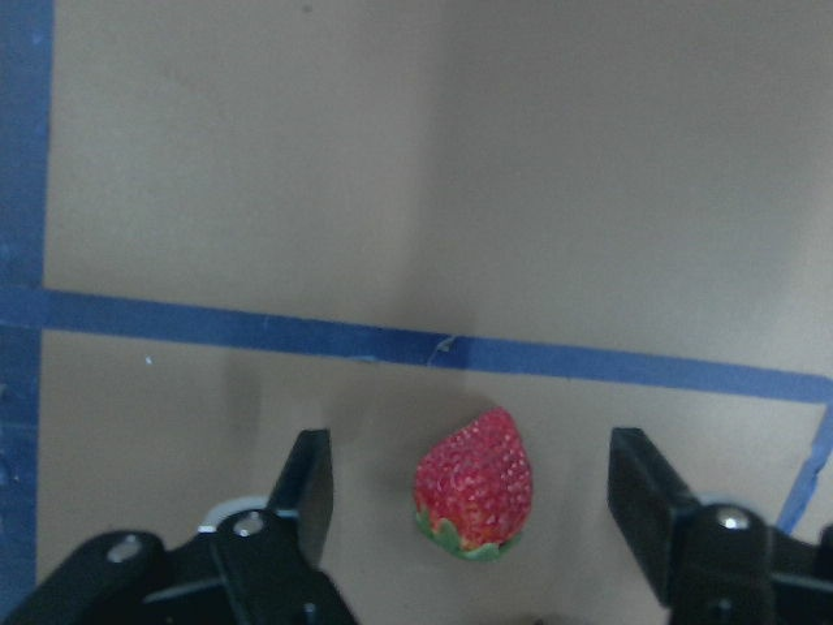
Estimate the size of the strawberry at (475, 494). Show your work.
Physical span ~ 3.2 cm
Edges: (422, 530), (527, 461)
Span in the image = sqrt((527 - 422)**2 + (530 - 461)**2) = 126 px
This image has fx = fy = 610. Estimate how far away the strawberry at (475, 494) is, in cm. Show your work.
Distance = focal length * physical span / span in the image = 610 * 3.2 / 126 = 15.5 cm
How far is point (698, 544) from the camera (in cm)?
10.2
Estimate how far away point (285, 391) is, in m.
0.157
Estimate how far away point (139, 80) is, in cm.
12.8
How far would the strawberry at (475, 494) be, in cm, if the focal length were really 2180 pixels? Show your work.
Distance = focal length * physical span / span in the image = 2180 * 3.2 / 126 = 55.4 cm
